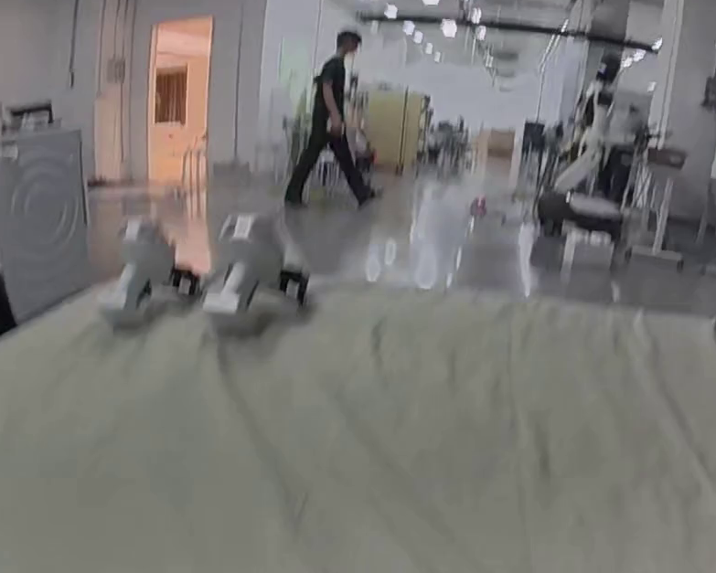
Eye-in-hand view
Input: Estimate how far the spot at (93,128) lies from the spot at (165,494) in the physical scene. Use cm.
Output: About 757.3 cm.
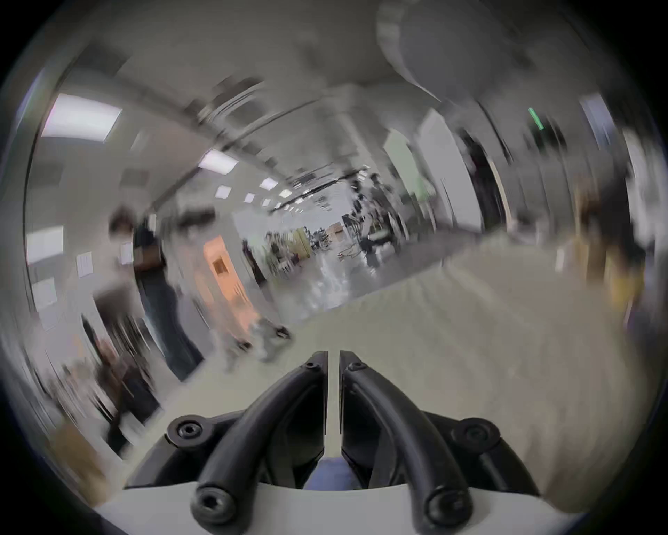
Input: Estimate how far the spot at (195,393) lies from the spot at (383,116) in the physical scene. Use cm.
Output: About 695.3 cm.
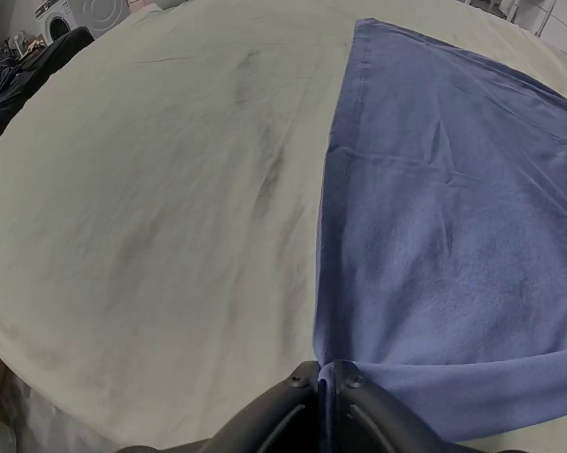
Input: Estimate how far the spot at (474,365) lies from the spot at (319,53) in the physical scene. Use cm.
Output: About 32.2 cm.
